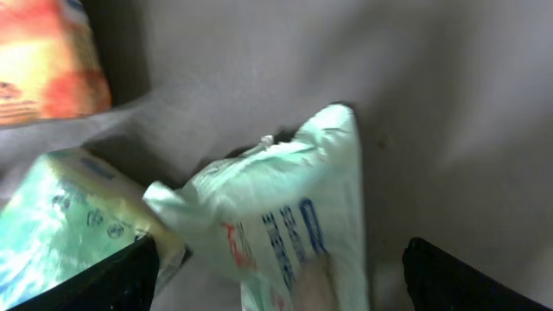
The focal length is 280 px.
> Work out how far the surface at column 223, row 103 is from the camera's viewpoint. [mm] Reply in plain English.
Around 112 mm.
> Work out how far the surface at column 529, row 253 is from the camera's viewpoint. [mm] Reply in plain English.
Maybe 147 mm.
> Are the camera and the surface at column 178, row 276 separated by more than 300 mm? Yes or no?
no
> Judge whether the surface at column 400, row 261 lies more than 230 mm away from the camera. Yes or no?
no
